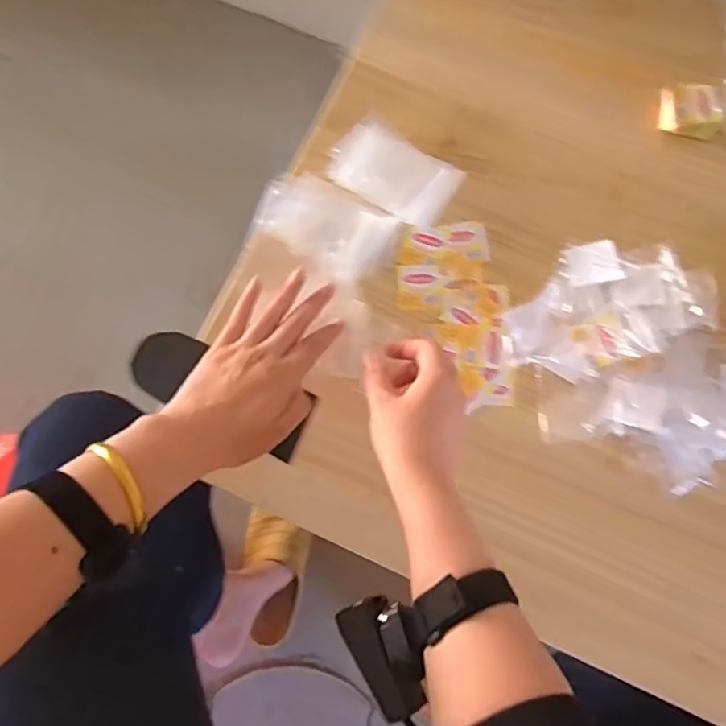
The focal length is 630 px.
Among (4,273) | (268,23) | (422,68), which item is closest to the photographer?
(422,68)

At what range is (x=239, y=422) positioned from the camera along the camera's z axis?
0.459m

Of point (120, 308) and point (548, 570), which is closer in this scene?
point (548, 570)

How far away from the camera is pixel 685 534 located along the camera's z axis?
0.596m

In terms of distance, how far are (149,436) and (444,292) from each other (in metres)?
0.284

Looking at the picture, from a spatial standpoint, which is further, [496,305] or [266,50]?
[266,50]

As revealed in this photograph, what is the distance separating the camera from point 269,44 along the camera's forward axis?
5.054 feet

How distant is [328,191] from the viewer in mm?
586

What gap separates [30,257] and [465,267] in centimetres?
114.7

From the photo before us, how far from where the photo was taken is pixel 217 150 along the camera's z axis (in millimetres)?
1606

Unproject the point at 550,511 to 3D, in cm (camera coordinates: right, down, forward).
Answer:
(20.2, 16.0, 67.9)

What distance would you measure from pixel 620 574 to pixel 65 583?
0.510m

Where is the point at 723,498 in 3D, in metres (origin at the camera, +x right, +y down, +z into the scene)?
(0.329, 0.124, 0.576)

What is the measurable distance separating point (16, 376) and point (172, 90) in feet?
2.528

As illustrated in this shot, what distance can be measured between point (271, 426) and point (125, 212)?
3.984 feet

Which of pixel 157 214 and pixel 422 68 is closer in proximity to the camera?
pixel 422 68

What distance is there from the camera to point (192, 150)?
5.218ft

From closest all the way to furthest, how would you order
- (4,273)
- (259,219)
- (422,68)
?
(259,219) < (422,68) < (4,273)

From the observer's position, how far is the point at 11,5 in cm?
131.0

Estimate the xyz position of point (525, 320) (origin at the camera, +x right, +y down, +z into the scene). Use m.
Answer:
(0.143, -0.037, 0.556)

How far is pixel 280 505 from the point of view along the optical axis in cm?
103.1

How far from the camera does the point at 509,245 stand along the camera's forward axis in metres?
0.637

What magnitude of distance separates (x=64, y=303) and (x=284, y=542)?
0.825m
